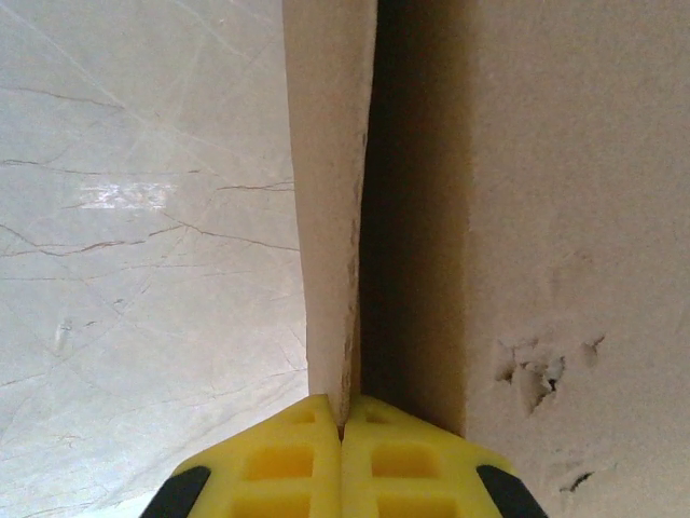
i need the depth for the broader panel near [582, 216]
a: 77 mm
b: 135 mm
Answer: a
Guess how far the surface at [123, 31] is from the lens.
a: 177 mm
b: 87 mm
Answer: b
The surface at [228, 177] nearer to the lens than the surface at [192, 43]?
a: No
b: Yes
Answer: a
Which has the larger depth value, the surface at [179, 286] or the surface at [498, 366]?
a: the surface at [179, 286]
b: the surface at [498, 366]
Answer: a
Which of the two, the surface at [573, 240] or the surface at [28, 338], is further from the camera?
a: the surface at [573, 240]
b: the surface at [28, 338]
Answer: b
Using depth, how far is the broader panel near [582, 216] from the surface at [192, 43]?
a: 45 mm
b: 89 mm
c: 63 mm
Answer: b
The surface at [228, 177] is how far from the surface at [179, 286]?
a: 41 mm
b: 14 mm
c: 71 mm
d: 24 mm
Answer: a
